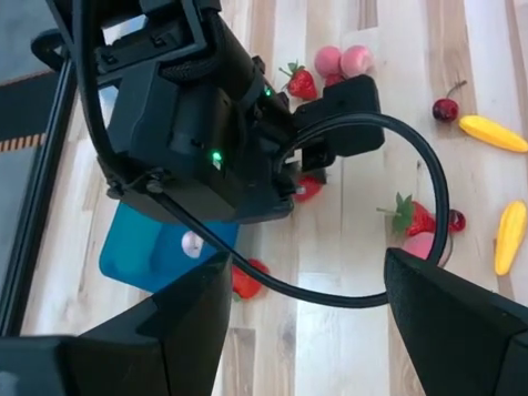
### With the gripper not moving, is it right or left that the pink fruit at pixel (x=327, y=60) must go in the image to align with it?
Left

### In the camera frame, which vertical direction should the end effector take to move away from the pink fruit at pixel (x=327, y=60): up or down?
Down

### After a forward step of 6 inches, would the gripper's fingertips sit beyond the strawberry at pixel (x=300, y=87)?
No

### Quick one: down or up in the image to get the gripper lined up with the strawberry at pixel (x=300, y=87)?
Up

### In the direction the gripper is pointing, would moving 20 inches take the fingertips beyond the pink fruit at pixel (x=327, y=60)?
Yes

